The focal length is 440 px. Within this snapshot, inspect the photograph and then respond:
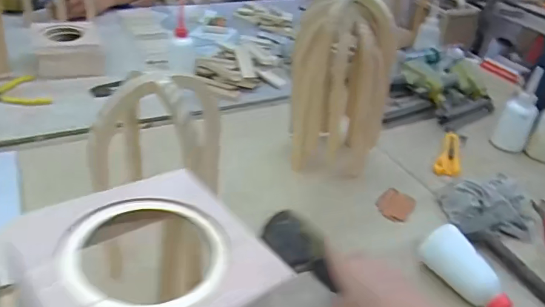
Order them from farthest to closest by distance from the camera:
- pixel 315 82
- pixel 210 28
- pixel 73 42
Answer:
1. pixel 210 28
2. pixel 73 42
3. pixel 315 82

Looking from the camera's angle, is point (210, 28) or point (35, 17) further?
point (210, 28)

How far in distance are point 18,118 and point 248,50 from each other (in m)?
0.495

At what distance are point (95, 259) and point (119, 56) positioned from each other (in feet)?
2.148

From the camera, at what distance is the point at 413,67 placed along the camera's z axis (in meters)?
1.108

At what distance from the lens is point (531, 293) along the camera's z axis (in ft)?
1.915

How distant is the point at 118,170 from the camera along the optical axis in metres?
0.561

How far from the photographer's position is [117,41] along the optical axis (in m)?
1.117

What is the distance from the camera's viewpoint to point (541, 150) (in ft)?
2.765

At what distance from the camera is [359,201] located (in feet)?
2.279

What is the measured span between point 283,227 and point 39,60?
0.746 m

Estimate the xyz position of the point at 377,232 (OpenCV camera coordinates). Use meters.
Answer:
(0.155, 0.116, 0.644)

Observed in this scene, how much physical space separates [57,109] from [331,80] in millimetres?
544

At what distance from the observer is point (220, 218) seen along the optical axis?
29.5cm

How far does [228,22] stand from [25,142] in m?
0.719

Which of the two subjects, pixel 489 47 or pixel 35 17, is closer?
pixel 35 17

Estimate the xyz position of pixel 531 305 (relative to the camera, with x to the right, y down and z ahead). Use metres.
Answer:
(0.345, 0.202, 0.584)

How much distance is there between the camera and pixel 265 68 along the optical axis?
3.443 ft

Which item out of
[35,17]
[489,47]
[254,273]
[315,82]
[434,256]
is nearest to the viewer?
[254,273]

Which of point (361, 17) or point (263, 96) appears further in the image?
point (263, 96)

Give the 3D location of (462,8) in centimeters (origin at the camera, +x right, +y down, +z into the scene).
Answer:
(56.3, -43.1, 128.3)

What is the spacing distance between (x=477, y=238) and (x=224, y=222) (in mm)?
477

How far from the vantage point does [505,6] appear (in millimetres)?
1802
